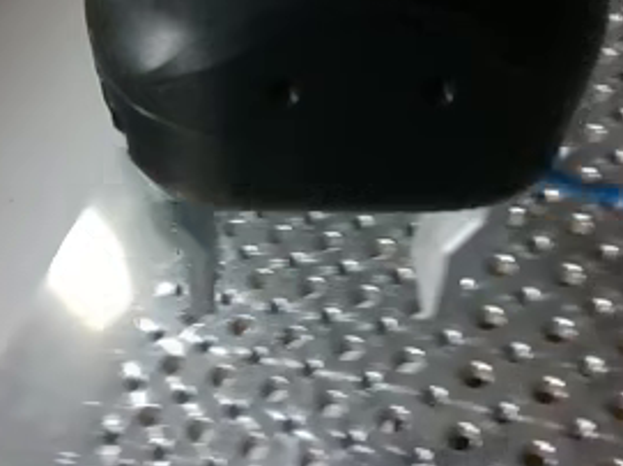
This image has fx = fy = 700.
Question: Please estimate how far the spot at (394,441) lies from the spot at (54,115). (Unit: cm)
Answer: 147.7cm

Question: How much farther into the scene does the spot at (90,113) lie than the spot at (60,435), in cm?
Answer: 126.2cm

Question: What's the range from the camera to the spot at (394,441), in cm?
Answer: 20.9cm

Question: Say the depth of the spot at (86,331). (Unit: cm)
Answer: 26.0cm

